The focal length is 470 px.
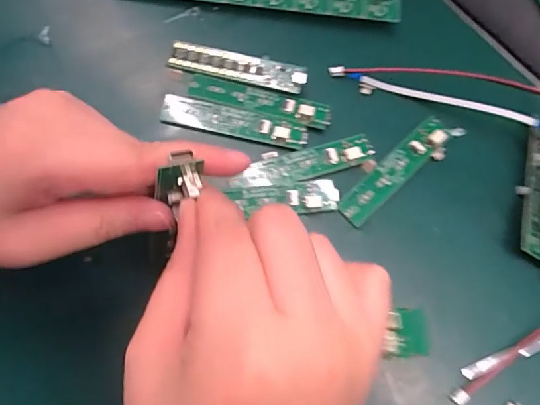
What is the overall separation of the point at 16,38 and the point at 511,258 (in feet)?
1.051

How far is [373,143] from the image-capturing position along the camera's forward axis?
0.274m

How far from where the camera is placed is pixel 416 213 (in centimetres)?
26.1

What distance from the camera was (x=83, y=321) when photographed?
0.242 meters

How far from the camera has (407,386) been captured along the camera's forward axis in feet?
0.764

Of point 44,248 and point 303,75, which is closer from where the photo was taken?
point 44,248

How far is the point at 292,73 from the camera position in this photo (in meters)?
0.277

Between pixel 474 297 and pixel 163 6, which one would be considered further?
pixel 163 6

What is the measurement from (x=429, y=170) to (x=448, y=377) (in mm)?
112

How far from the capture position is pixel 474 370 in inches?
9.37

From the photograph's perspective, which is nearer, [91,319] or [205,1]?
[91,319]

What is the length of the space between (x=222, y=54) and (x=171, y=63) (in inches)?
1.24

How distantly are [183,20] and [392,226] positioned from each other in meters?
0.183

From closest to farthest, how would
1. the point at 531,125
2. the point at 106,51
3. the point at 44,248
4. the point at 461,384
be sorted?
the point at 44,248, the point at 461,384, the point at 531,125, the point at 106,51

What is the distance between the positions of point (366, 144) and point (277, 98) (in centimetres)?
6.0

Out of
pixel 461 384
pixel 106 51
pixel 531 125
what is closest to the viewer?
pixel 461 384

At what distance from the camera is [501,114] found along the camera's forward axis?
26.9 cm

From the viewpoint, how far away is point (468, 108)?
0.273 metres

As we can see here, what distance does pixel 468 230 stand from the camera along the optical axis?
0.262m

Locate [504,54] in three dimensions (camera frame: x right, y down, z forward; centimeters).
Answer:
(15.3, -9.7, 29.6)

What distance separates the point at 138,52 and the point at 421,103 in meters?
0.176

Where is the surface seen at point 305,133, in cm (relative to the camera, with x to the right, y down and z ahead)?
(2.1, -4.1, 27.3)

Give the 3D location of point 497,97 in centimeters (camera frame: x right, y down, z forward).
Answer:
(13.4, -6.2, 26.8)
